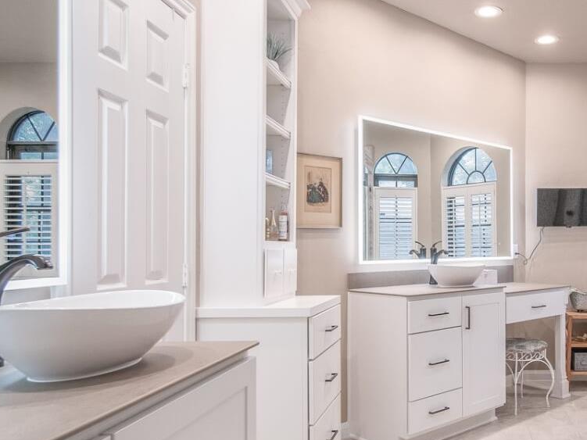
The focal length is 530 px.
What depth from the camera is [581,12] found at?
10.6 ft

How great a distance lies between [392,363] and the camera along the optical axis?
111 inches

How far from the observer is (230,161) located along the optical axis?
243 centimetres

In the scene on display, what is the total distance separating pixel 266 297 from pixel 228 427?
1.17 metres

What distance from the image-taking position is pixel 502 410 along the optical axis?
3.32 meters

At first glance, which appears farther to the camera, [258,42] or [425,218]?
[425,218]

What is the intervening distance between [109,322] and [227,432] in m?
0.39

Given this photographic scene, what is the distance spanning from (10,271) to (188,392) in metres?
0.48

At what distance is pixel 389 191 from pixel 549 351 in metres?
1.95

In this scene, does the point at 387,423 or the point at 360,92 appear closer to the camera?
the point at 387,423

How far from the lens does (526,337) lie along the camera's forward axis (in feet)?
12.7

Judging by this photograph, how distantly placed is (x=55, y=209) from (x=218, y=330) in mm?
886

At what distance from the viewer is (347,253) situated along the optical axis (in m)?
3.28

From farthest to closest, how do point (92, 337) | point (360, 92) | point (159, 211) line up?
1. point (360, 92)
2. point (159, 211)
3. point (92, 337)

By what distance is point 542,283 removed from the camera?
4.01m

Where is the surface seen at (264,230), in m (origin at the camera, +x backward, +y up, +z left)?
(-2.48, -0.05, 0.09)

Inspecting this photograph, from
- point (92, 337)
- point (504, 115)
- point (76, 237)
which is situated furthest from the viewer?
point (504, 115)

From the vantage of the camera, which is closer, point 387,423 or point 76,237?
point 76,237

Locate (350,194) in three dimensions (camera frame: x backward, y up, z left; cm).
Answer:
(-329, 15, -38)

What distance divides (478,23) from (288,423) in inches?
116

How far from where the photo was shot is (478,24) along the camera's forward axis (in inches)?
143

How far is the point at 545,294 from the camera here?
11.3 feet

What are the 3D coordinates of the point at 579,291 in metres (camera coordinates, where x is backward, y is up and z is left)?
(-3.79, -0.58, -2.28)
